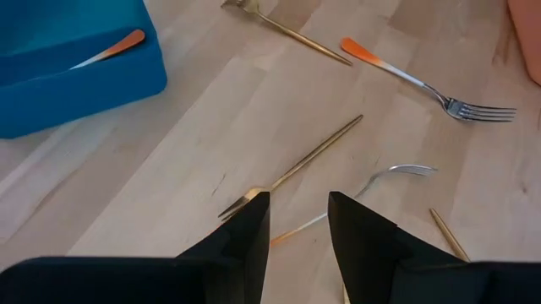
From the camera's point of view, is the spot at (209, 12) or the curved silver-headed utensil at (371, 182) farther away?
When the curved silver-headed utensil at (371, 182) and the spot at (209, 12) are compared by camera distance, the farther is the spot at (209, 12).

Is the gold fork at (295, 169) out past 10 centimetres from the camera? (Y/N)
Y.

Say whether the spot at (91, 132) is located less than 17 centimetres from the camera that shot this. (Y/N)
N.

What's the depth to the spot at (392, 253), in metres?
Relative to the camera, the spot at (392, 253) sits at a depth of 0.06 metres.

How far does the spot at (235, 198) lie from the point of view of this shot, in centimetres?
The estimated depth of the spot at (235, 198) from the camera is 25 centimetres.

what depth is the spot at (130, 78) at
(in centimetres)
The spot at (130, 78) sits 26 centimetres from the camera.

